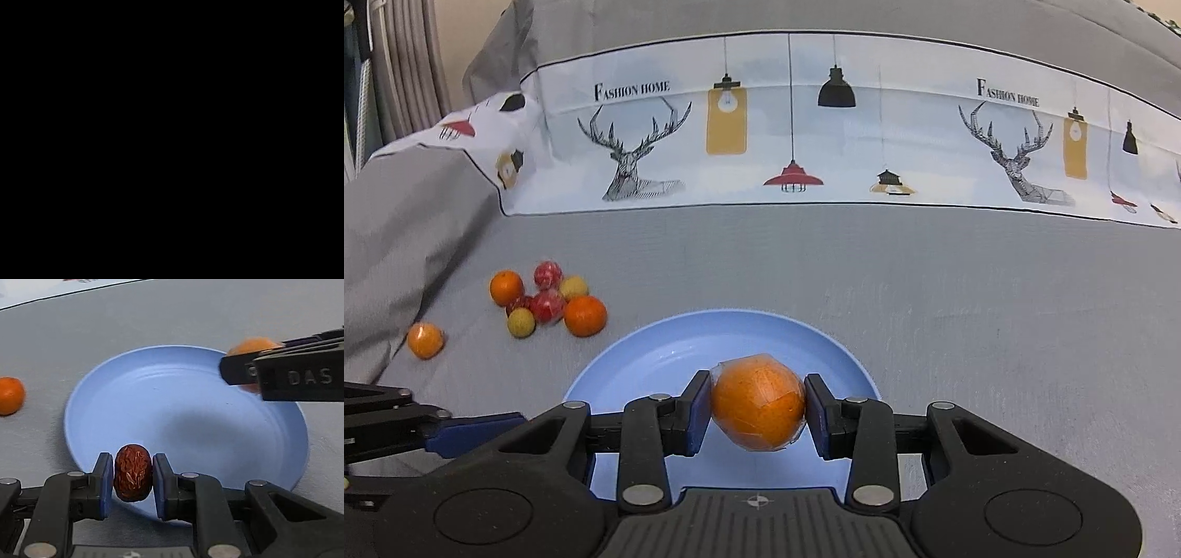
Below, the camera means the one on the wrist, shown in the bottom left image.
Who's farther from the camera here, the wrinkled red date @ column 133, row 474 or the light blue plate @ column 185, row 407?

The light blue plate.

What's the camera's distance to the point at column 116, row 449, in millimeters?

242mm.

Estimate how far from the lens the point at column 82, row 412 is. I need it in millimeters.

251mm.

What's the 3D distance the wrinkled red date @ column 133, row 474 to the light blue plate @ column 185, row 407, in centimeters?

16.2cm.

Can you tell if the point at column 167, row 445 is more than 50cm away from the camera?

No.

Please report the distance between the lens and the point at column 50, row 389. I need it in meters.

0.291m.

